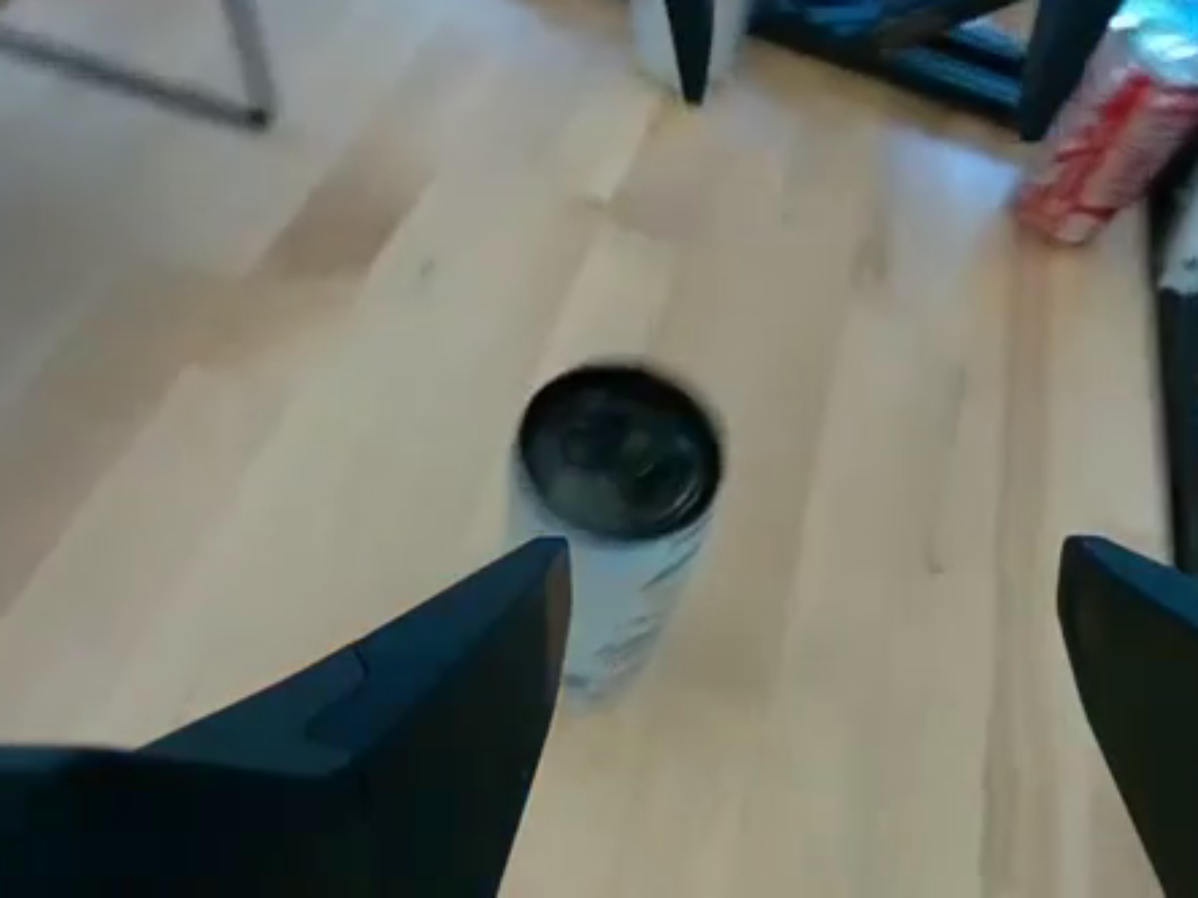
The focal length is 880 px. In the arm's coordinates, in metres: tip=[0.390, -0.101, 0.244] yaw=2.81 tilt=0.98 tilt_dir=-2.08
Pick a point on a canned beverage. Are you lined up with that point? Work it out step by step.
Canned beverage: pixel (1153, 74)
Going straight down, the gripper lands at: (585, 863)
Gap right in the picture ~ 0.242 m
Gap up in the picture ~ 0.350 m
Picture right, in the arm's axes = (cos(yaw), sin(yaw)) = (cos(2.81), sin(2.81)) = (-0.946, 0.326)
Picture up, in the arm's axes = (-sin(yaw), cos(yaw)) = (-0.326, -0.946)
Move = gap right * picture right + gap up * picture up = 0.242 * (-0.946, 0.326) + 0.350 * (-0.326, -0.946) = (-0.343, -0.252) m
Goal = tip + move = (0.390, -0.101) + (-0.343, -0.252) = (0.047, -0.353) m
Length of the move = sqrt((-0.343)**2 + (-0.252)**2) = 0.426 m
Lined up (within 0.02 m)? 0.426 >= 0.02, so no
